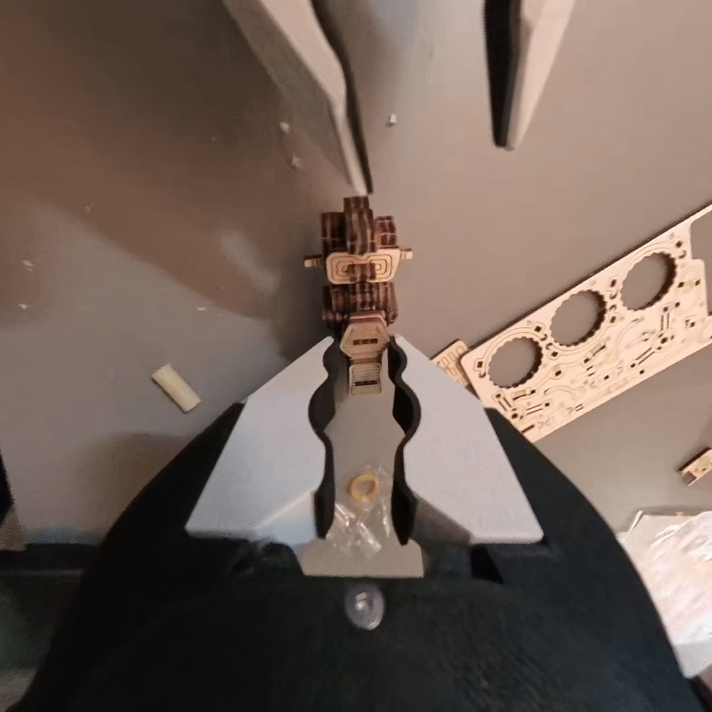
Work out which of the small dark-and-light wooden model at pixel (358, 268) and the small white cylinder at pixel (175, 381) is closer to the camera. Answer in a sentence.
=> From the camera's viewpoint, the closer of the small dark-and-light wooden model at pixel (358, 268) and the small white cylinder at pixel (175, 381) is the small dark-and-light wooden model.
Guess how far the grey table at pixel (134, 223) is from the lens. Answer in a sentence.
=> Measured from the camera, the grey table at pixel (134, 223) is 15.2 cm away.
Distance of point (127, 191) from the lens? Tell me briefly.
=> The distance between the lens and point (127, 191) is 14.7 cm.
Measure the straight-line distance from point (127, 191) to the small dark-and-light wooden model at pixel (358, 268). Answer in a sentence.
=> Point (127, 191) and the small dark-and-light wooden model at pixel (358, 268) are 10.4 cm apart.
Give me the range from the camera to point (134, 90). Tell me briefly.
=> The camera sees point (134, 90) at a depth of 13.4 cm.
